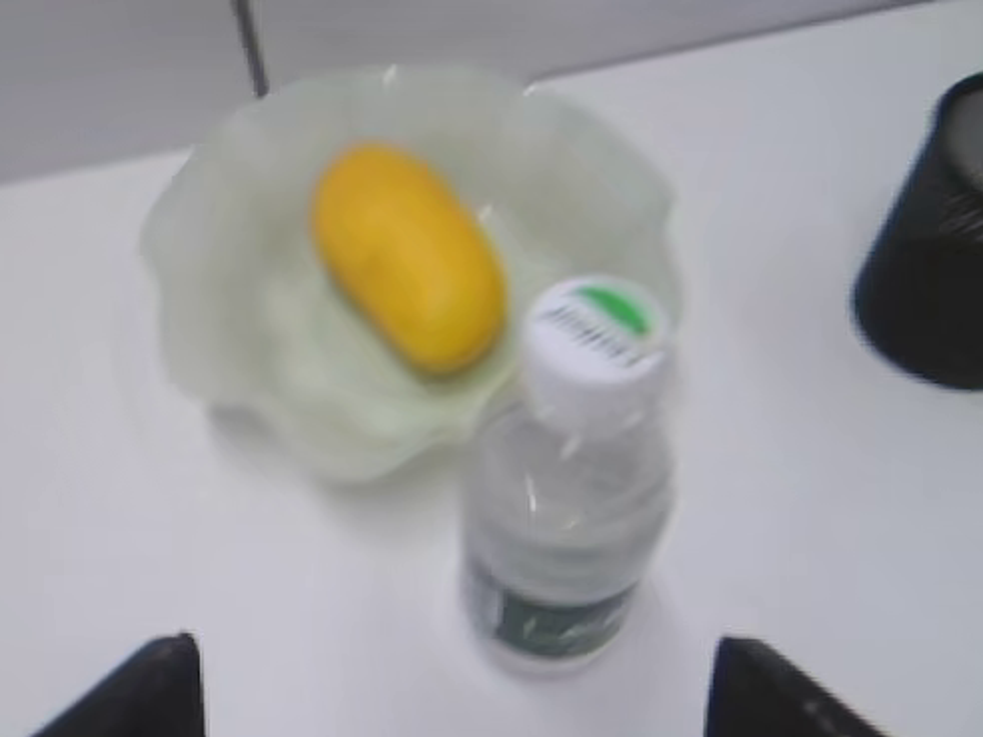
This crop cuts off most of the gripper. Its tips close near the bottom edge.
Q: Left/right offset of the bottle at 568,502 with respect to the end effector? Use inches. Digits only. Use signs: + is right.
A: 1.3
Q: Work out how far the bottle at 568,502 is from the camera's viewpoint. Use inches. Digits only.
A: 9.9
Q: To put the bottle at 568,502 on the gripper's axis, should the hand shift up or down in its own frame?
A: down
